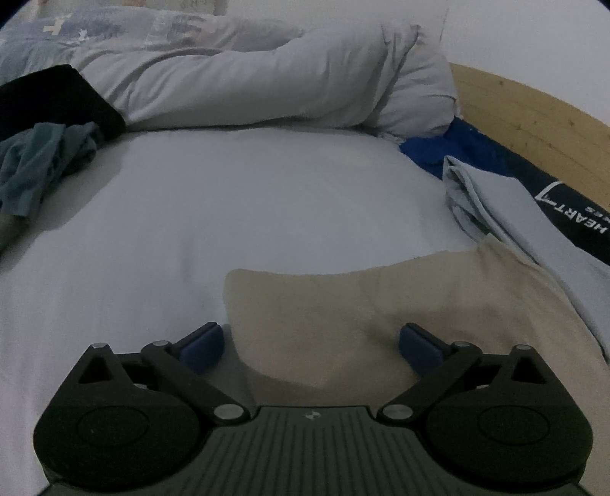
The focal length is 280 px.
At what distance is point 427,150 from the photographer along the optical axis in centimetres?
60.7

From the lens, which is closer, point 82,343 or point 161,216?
point 82,343

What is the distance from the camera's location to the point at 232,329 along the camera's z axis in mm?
132

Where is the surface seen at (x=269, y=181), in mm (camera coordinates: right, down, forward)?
(-52, -85, 299)

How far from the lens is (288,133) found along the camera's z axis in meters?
0.489

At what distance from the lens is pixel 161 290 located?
14.6 centimetres

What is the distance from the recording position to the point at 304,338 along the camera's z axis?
13.0 cm

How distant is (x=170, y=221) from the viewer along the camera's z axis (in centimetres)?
19.9

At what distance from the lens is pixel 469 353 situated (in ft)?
0.276

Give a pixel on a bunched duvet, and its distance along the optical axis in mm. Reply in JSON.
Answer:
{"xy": [266, 84], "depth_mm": 413}

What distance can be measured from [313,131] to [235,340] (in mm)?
522

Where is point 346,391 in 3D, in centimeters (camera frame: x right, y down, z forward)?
(1.3, 5.8, 11.4)

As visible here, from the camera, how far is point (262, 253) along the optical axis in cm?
19.7

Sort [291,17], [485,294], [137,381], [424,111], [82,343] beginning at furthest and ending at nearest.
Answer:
[291,17] > [424,111] > [485,294] > [82,343] > [137,381]

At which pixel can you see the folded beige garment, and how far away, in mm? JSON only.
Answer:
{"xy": [400, 301], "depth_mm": 158}

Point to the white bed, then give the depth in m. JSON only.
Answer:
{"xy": [228, 198], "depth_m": 0.247}

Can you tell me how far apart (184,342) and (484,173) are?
0.459 meters

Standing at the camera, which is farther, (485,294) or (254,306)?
(485,294)

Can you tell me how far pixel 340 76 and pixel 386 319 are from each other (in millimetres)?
534

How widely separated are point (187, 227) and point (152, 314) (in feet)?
0.281
